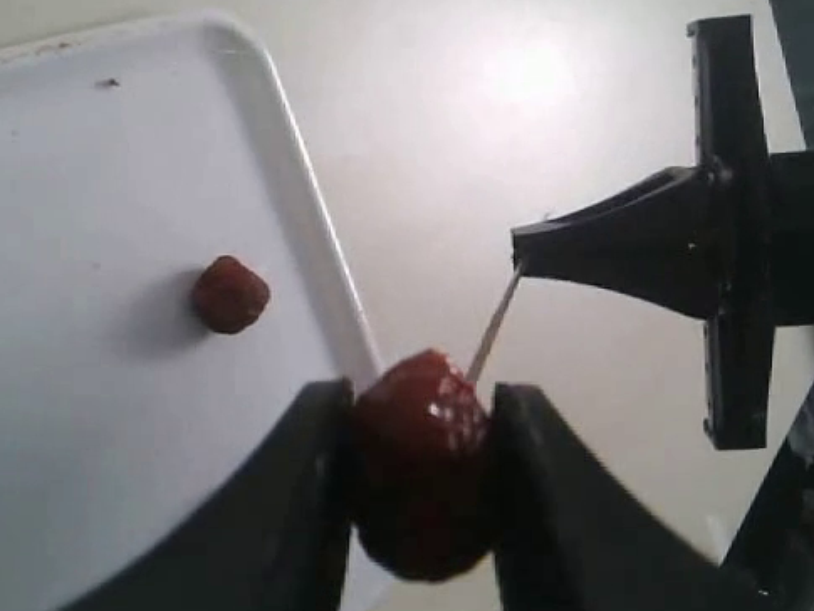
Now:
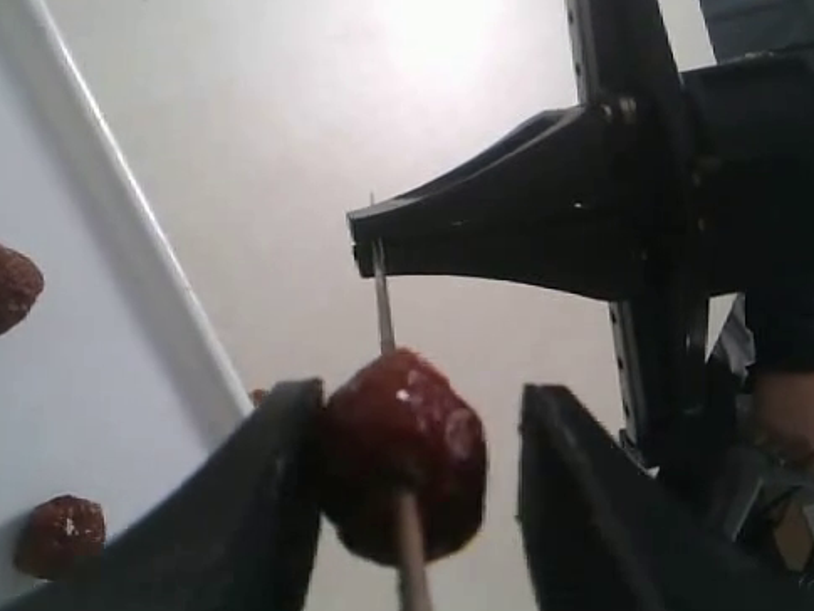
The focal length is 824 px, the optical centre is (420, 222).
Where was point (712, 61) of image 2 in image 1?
[800, 145]
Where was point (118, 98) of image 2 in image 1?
[320, 154]
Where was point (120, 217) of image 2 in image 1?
[317, 250]
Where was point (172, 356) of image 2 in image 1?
[345, 368]
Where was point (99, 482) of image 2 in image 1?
hidden
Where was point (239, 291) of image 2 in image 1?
[396, 320]
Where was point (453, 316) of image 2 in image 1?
[564, 362]
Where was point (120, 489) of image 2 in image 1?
hidden
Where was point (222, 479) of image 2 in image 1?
on the gripper
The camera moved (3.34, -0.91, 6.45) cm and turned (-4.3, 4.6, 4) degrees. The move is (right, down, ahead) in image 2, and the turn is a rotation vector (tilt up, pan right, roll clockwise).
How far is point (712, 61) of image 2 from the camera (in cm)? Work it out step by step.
Match in image 1: (800, 145)
Lens distortion: small
Corrected for the turn = (800, 145) rotated by (4.3, -4.6, -4) degrees = (718, 62)
Shift in x = 718 - 712 = 6 px, too small to triangulate
Depth ≈ 82.3 cm
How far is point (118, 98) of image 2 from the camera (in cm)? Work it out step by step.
Match in image 1: (320, 154)
Lens distortion: small
Corrected for the turn = (320, 154) rotated by (4.3, -4.6, -4) degrees = (244, 100)
Shift in x = 244 - 118 = 126 px
Pixels from centre = 244 - 420 = -176 px
Depth = (focal length · move right - pixels from centre · move ahead) / shift = (824 · 3.34 - (-176) · 6.45) / 126 = (2752.16 - (-1135.2)) / 126 = 3887.36 / 126 = 30.9 cm
